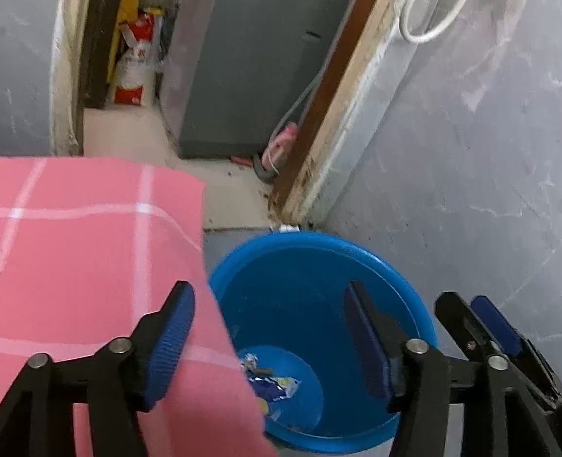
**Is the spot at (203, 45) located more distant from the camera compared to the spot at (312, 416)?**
yes

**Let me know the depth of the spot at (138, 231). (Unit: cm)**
about 17.7 centimetres

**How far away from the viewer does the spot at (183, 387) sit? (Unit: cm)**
about 12.2 centimetres

